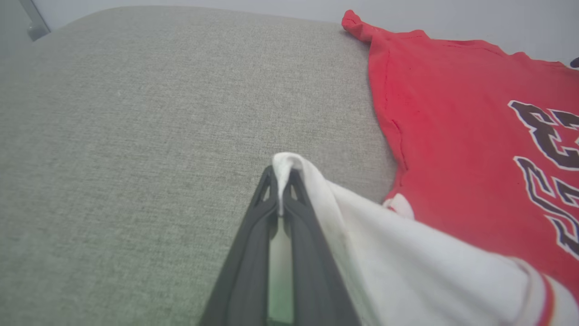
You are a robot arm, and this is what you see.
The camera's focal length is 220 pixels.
depth reading for the light wall at (407, 13) ... 18.0 inches
the point at (521, 215) farther than the point at (73, 246) by ... 0.9 inches
the light wall at (407, 13)–the point at (521, 215) distance ... 19.3 inches
